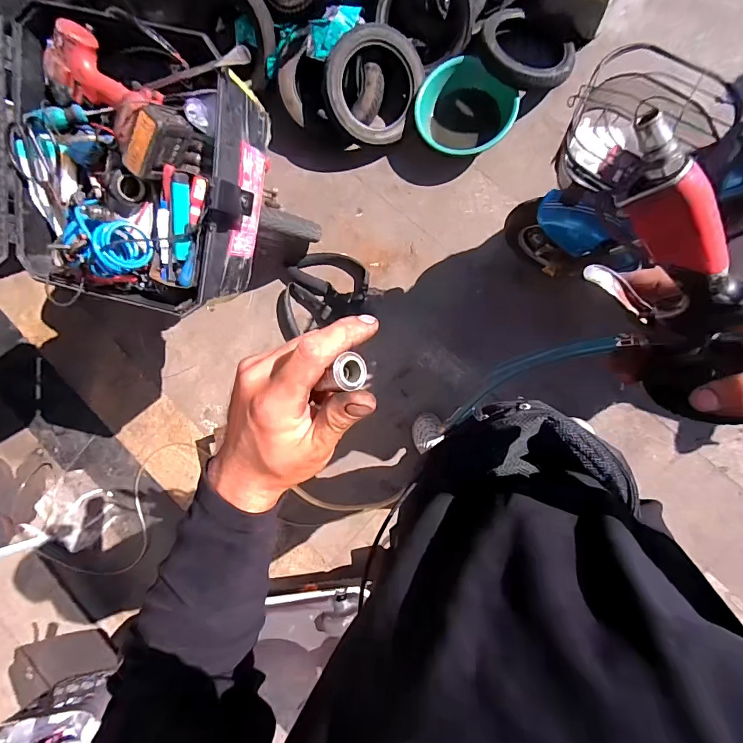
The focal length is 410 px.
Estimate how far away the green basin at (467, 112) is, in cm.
145.8
